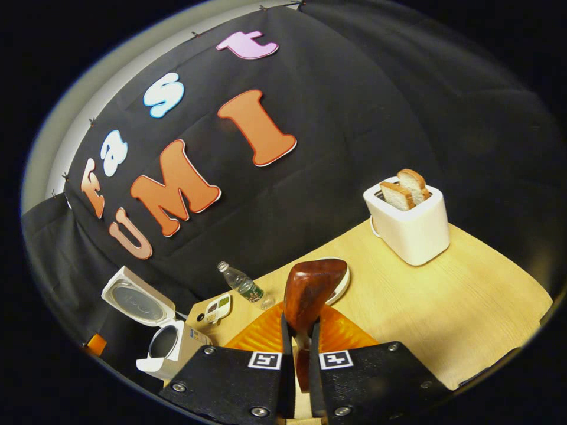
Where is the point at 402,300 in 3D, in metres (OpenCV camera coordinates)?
(0.233, 0.198, 0.283)

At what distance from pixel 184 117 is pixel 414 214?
75.6 centimetres

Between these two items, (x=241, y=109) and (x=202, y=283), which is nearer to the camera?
(x=241, y=109)

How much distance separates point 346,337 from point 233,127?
65.9 cm

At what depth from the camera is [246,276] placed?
0.496 meters

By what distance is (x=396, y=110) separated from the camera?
1.643 ft

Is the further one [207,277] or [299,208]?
[207,277]

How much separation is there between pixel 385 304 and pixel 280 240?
0.464 metres

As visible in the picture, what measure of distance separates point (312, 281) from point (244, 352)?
0.053 metres

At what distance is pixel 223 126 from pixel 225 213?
351mm

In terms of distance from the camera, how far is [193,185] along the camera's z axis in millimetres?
626

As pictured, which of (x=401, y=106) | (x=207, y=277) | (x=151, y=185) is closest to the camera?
(x=401, y=106)

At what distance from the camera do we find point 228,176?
0.619 meters

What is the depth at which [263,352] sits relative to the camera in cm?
6.5

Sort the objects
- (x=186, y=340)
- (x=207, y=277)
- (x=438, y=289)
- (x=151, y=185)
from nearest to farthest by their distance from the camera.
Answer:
1. (x=438, y=289)
2. (x=186, y=340)
3. (x=151, y=185)
4. (x=207, y=277)

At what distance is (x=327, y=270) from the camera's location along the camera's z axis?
0.088 m

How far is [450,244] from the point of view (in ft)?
0.982

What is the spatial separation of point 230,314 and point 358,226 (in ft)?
1.965

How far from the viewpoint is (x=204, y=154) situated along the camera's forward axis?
1.931 feet

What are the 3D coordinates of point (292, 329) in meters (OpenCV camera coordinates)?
(0.004, 0.085, 0.099)

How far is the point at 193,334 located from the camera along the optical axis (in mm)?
391

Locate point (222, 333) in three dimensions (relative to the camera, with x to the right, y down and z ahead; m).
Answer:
(-0.221, 0.468, 0.499)

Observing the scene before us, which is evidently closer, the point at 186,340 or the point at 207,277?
the point at 186,340
